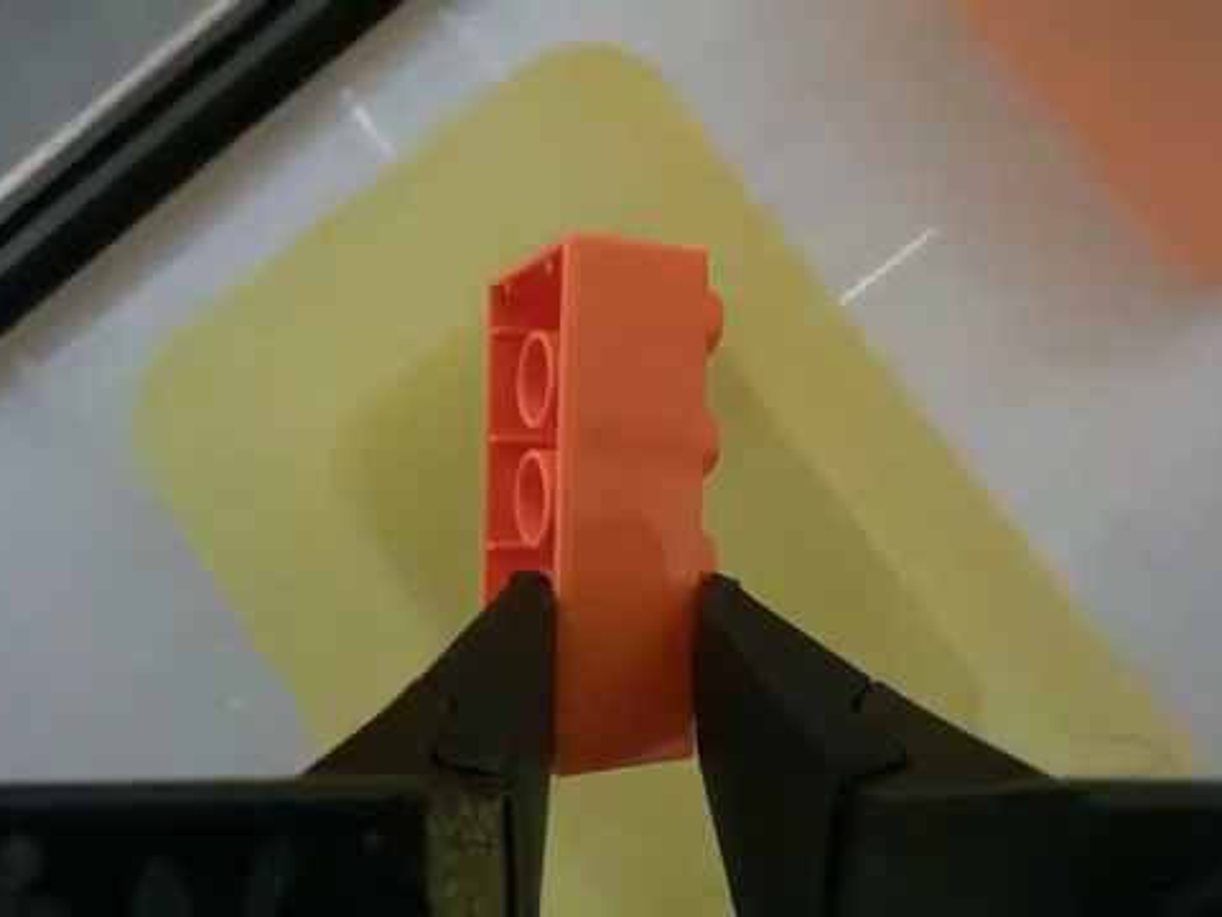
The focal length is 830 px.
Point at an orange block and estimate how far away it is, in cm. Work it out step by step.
Position in the image: (604, 309)
Opposite edges: (596, 771), (606, 238)
Size in pixels = sqrt((606 - 596)^2 + (771 - 238)^2) = 533 px
Physical size: about 6.2 cm
Depth = focal length * physical size / size in pixels = 830 * 6.2 / 533 = 9.7 cm
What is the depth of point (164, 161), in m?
0.236
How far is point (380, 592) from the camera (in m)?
0.224
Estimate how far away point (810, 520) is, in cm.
20.9
